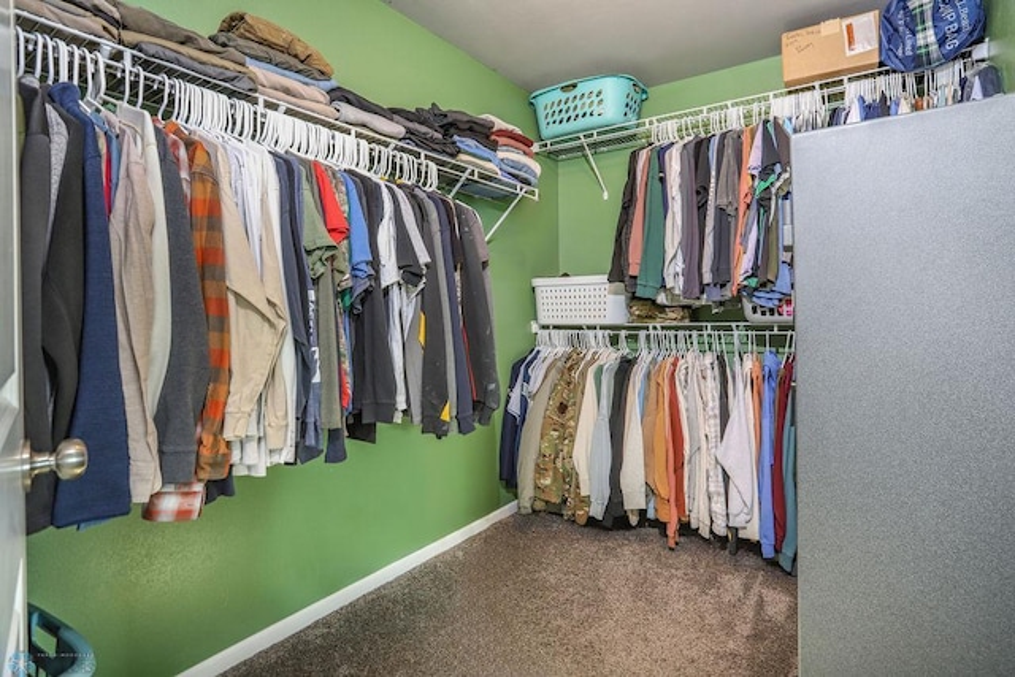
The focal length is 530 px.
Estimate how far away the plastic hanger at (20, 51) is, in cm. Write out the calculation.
Endpoints: (20, 27), (22, 75)
Real span ≈ 9.4 cm
Apparent span = √((22 - 20)² + (75 - 27)²) = 48 px
Depth = focal length · real span / apparent span = 530 · 9.4 / 48 = 103.8 cm
